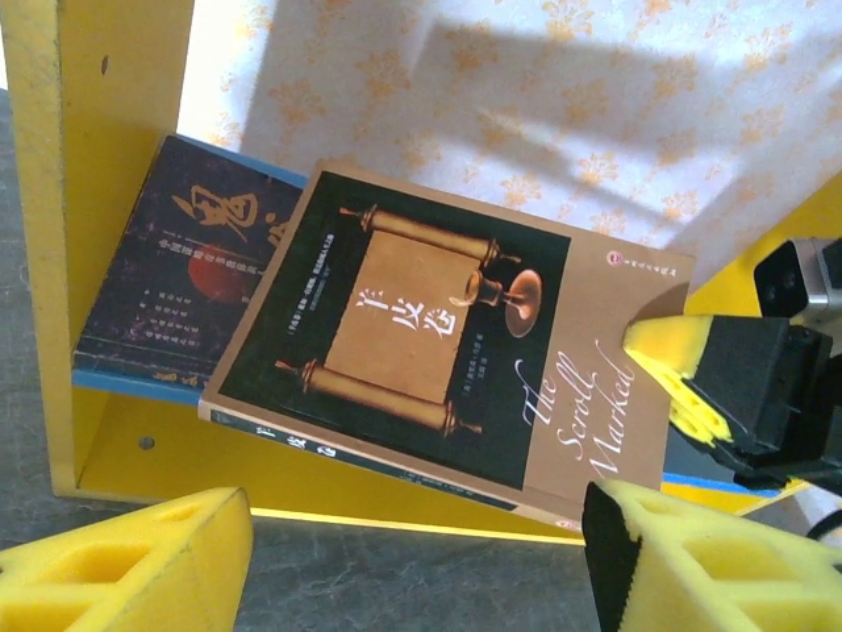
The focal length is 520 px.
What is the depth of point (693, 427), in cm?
25.3
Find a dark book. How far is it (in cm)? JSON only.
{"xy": [205, 227], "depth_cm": 27.9}
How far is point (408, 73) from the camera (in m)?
0.527
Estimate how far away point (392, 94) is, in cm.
54.2
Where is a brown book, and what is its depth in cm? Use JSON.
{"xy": [428, 339], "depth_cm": 23.7}
